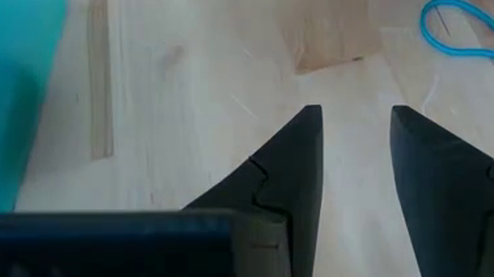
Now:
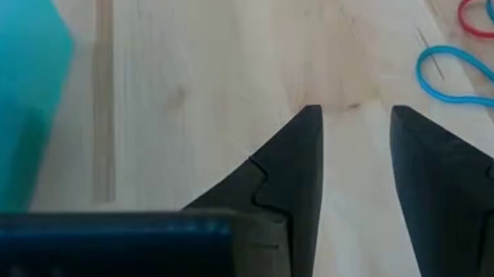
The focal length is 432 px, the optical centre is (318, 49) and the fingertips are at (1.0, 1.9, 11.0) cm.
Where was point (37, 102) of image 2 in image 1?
[30, 60]
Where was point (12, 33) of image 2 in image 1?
out of view
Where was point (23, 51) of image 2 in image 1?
[11, 5]
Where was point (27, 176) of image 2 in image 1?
[24, 130]
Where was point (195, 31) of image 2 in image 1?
out of view
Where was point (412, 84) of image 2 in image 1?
[416, 36]
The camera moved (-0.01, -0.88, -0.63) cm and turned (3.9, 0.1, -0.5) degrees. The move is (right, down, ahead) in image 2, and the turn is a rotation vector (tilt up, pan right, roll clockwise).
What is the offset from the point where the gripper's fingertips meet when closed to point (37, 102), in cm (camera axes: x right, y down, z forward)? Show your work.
Match in image 1: (30, 60)
Lens distortion: small, but there's too little parallax to triangulate reliably
Depth by eye: about 20.6 cm
Right of the camera: about -13.6 cm
Down from the camera: about 2.6 cm
Offset = (right, down, depth) - fingertips = (-13.6, 2.6, 20.6) - (1.0, 1.9, 11.0) = (-14.6, 0.7, 9.6) cm
Would closing now pinch that exact spot? no
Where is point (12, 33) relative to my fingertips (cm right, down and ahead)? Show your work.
Match in image 1: out of view, so can't triangulate
Depth by eye: about 18.8 cm
Right of the camera: about -13.5 cm
Down from the camera: about -0.7 cm
Offset = (right, down, depth) - fingertips = (-13.5, -0.7, 18.8) - (1.0, 1.9, 11.0) = (-14.5, -2.6, 7.8) cm
Would closing now pinch that exact spot? no
